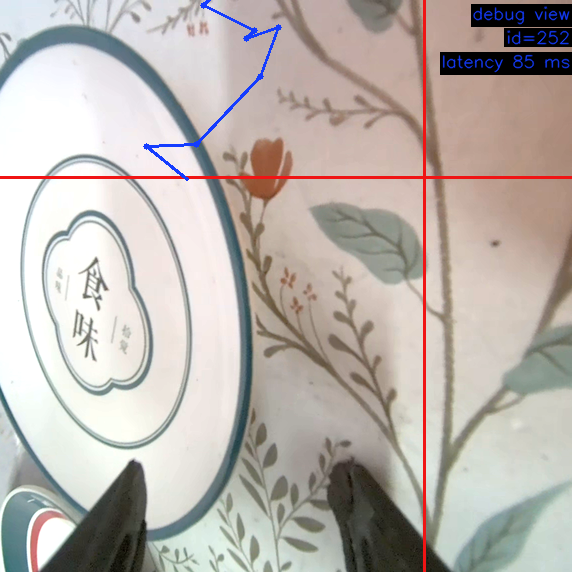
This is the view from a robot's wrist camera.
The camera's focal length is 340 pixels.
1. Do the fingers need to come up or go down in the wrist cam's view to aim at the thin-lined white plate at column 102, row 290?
up
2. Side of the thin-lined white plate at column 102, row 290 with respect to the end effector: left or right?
left
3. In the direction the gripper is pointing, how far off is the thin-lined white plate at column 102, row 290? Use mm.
63 mm
